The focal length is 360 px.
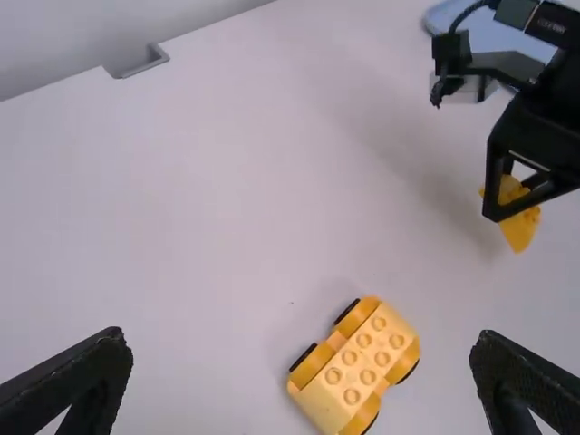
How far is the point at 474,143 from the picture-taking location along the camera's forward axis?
0.400m

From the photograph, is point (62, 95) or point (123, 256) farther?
point (62, 95)

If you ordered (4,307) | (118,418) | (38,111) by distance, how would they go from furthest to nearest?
(38,111), (4,307), (118,418)

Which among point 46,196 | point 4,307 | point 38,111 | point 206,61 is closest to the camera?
point 4,307

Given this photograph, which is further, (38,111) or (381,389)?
(38,111)

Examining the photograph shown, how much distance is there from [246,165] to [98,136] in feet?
0.457

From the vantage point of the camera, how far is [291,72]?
1.348 feet

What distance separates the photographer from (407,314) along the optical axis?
288 millimetres

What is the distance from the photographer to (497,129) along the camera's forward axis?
237mm

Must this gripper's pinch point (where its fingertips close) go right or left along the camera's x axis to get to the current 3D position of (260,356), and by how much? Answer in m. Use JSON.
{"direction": "left", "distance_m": 0.027}

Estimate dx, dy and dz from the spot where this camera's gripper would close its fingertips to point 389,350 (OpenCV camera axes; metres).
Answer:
(0.060, 0.051, 0.138)

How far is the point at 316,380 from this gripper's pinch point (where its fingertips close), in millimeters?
139

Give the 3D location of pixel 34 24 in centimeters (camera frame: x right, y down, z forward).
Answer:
(-24.5, -18.3, 32.7)

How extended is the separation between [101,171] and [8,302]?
4.82 inches

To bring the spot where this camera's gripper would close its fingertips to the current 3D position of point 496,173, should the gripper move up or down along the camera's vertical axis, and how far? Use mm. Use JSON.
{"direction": "up", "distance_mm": 69}

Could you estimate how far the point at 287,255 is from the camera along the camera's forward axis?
0.298m

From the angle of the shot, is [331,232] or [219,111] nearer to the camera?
[331,232]

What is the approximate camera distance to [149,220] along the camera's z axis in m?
0.293

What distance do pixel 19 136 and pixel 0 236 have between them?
0.101 meters

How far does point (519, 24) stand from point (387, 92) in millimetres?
197

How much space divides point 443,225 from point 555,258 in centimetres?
11.4

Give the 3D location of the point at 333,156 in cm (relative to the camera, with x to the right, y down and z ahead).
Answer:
(3.7, -6.5, 35.8)

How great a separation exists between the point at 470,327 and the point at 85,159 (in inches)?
14.26

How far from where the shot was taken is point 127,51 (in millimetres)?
395

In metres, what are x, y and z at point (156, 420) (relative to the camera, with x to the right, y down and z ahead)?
(-0.091, 0.129, 0.226)

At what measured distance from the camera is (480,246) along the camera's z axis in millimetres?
333

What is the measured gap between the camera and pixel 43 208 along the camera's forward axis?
284 millimetres
